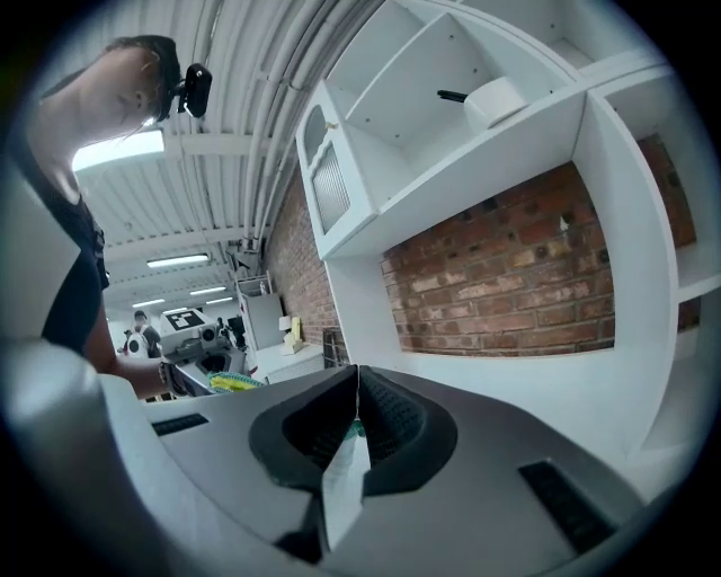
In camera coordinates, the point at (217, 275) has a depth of 375.3 cm.
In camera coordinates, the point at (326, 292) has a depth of 130.2 cm.
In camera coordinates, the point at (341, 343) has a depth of 123.1 cm.
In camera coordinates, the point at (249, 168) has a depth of 124.3 cm.
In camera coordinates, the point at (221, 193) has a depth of 177.5 cm.
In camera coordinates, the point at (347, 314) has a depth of 57.9 cm.
